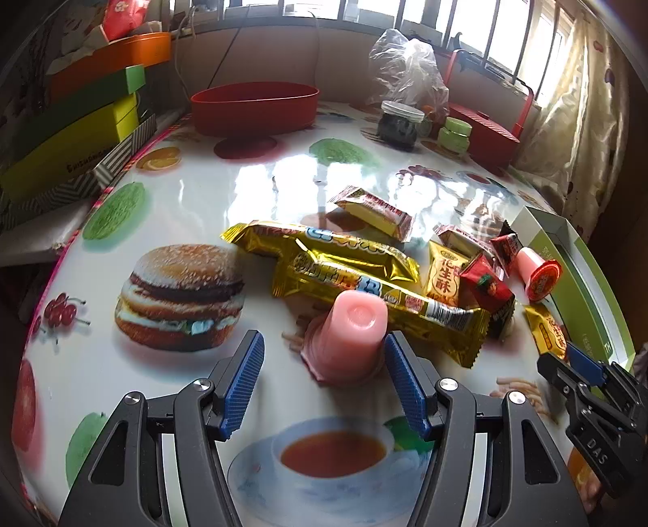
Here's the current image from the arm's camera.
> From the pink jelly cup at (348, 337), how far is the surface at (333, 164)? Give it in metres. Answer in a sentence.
The distance from the pink jelly cup at (348, 337) to the surface at (333, 164) is 0.223 m.
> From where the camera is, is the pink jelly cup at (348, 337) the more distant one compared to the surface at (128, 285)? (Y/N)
N.
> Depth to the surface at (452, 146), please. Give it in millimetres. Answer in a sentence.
From the viewpoint of this photo, the surface at (452, 146) is 356 mm away.
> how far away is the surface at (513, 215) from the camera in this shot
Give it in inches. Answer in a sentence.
Measured from the camera, the surface at (513, 215) is 10.5 in away.
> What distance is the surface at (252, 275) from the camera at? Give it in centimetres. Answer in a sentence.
The camera is separated from the surface at (252, 275) by 15.9 cm.
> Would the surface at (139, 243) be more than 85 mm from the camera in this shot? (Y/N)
Y.
